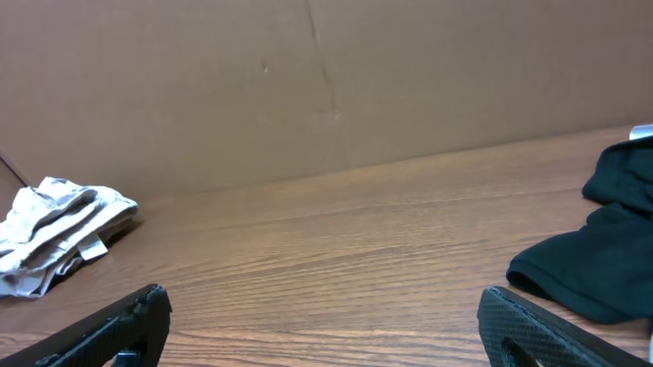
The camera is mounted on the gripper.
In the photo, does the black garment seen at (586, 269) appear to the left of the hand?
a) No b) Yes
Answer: a
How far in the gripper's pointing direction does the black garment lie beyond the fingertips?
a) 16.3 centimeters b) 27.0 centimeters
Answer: a
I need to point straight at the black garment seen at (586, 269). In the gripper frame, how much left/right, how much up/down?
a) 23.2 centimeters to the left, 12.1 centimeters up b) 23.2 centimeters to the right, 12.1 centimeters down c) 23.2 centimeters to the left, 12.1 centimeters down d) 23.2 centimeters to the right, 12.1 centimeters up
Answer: b
